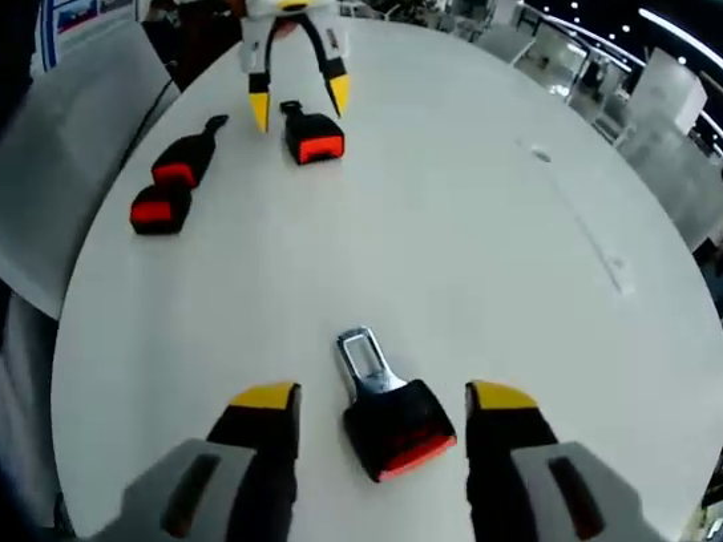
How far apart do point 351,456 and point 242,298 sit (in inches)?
4.75

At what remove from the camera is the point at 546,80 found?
309.6cm

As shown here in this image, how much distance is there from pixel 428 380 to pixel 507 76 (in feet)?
3.43

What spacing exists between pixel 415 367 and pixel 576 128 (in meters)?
0.84

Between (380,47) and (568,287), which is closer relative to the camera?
(568,287)

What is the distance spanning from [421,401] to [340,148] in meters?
0.23

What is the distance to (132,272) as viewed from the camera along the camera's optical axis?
171 mm

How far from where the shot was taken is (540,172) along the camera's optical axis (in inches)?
13.05

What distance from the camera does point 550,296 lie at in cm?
21.0

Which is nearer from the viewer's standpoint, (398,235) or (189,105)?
(398,235)

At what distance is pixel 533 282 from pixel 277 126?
0.32 meters

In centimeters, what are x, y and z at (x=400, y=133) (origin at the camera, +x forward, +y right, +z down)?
(31.8, 4.8, -17.0)

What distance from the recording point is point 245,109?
0.32 metres

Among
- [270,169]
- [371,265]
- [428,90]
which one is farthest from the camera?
[428,90]

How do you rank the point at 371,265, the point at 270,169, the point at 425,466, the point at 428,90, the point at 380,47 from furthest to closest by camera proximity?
the point at 380,47 → the point at 428,90 → the point at 270,169 → the point at 371,265 → the point at 425,466

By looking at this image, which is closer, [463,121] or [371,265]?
[371,265]

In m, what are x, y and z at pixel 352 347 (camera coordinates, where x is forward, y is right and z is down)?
(0.170, -0.005, 0.047)

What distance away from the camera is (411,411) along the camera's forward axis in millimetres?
129

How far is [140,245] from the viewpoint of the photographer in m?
0.18

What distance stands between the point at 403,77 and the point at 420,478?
606 millimetres

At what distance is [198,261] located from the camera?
187 mm

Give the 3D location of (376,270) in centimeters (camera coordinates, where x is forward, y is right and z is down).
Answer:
(20.3, 1.1, 0.0)

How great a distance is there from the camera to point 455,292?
0.20m
